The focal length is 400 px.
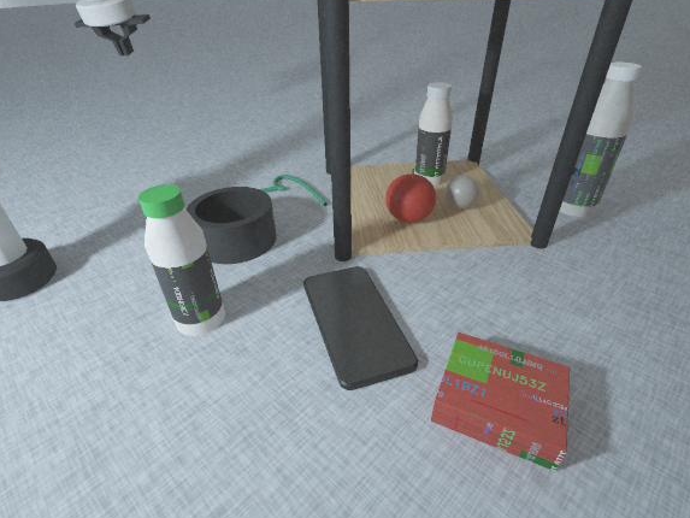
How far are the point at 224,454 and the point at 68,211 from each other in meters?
0.45

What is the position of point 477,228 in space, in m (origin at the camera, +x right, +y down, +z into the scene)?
(0.161, -0.037, 0.482)

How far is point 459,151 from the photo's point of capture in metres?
0.69

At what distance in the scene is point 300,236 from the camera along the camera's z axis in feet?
1.61

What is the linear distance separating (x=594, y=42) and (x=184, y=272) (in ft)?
1.30

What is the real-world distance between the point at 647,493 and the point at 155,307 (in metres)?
0.41

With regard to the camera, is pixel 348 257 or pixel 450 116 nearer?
pixel 348 257

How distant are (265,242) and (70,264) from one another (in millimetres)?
223

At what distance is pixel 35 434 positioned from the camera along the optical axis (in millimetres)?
291

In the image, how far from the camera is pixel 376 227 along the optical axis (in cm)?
48.8

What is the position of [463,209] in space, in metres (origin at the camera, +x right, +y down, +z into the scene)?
(0.154, -0.065, 0.519)

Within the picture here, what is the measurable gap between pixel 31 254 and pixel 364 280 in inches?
13.51

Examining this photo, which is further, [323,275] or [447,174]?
[447,174]

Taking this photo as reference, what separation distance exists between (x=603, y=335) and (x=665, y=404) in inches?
2.72

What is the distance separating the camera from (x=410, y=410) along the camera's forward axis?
30.1 cm

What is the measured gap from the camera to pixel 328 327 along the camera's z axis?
1.176 feet

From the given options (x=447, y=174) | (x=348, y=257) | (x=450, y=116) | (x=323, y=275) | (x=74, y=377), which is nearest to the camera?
(x=74, y=377)

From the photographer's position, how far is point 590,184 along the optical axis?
0.49m

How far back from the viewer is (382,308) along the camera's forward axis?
1.231 ft

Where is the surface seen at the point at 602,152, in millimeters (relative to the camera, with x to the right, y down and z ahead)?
(300, -124, 462)

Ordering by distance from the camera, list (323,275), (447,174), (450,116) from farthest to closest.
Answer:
(447,174)
(450,116)
(323,275)

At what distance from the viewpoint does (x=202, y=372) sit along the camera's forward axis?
33.1cm
